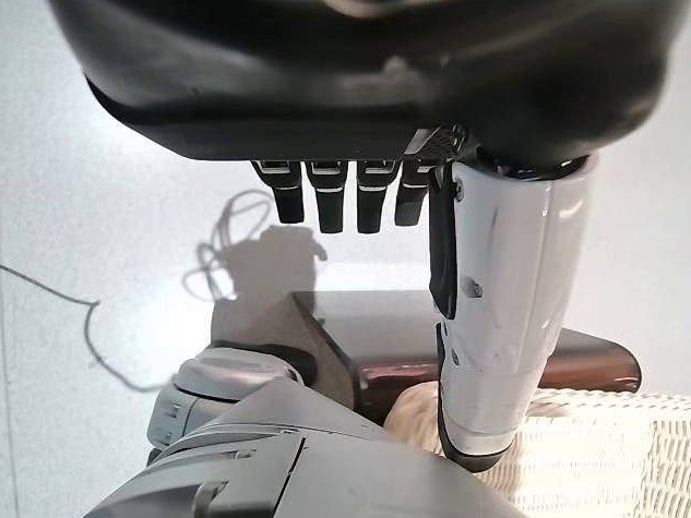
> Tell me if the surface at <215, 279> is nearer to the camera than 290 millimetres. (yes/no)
No.
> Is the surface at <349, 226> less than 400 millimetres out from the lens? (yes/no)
No.
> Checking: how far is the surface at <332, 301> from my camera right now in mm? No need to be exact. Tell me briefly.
It's about 557 millimetres away.
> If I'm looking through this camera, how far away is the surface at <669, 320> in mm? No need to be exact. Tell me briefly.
Roughly 642 millimetres.
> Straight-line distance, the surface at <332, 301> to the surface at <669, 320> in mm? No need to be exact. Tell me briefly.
Roughly 630 millimetres in a straight line.
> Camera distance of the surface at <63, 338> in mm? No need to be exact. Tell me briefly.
I'd say 482 millimetres.
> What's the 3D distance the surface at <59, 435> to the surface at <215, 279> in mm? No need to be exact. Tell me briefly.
I get 282 millimetres.
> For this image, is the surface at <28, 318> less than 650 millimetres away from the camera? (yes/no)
Yes.
